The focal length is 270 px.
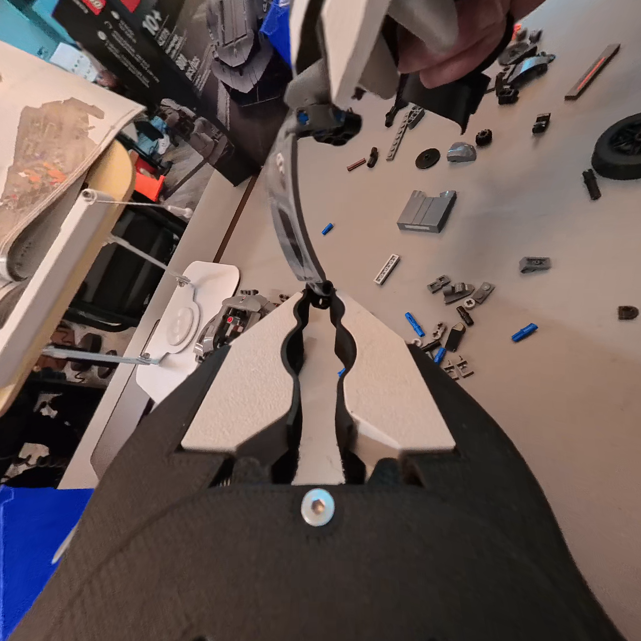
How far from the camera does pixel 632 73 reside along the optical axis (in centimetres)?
20.3

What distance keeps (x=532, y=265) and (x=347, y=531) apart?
219 mm

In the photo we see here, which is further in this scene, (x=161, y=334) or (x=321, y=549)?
(x=161, y=334)

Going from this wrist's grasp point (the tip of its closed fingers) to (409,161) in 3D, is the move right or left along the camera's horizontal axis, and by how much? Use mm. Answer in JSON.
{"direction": "right", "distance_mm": 96}

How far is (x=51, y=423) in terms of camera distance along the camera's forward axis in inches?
63.88

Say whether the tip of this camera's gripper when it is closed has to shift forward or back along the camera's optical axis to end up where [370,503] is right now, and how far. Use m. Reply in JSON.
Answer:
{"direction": "back", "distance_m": 0.102}

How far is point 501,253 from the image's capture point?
211 mm

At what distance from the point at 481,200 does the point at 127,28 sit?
0.43 metres

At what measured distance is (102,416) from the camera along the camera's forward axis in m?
0.47

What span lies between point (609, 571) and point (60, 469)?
232.9 cm

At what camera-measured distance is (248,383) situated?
0.08m

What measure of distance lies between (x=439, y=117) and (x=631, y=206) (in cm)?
19.9

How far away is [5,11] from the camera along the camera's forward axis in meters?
3.87

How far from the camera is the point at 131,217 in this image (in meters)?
1.09

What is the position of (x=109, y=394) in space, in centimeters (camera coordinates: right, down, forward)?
(-38.4, 13.4, 48.9)

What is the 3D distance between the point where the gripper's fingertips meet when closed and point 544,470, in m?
0.17

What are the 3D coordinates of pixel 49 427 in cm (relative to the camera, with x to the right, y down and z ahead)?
(-163.2, 64.3, 162.2)

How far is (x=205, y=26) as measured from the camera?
0.36m

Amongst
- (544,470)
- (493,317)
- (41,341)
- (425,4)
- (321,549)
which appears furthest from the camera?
(41,341)

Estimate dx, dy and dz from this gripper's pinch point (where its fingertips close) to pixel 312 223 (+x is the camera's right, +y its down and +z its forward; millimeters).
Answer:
(-10, -108, 193)

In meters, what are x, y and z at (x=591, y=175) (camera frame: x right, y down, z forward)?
(0.191, -0.102, 0.190)

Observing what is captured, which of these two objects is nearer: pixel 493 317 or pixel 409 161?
pixel 493 317

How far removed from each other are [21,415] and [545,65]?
2.15 meters

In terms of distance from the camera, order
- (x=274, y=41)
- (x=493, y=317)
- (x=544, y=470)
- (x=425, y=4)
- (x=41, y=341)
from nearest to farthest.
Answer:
(x=425, y=4) → (x=544, y=470) → (x=493, y=317) → (x=41, y=341) → (x=274, y=41)

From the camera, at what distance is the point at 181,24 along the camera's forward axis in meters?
0.34

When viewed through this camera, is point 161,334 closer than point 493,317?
No

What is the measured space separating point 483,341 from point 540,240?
8.6 centimetres
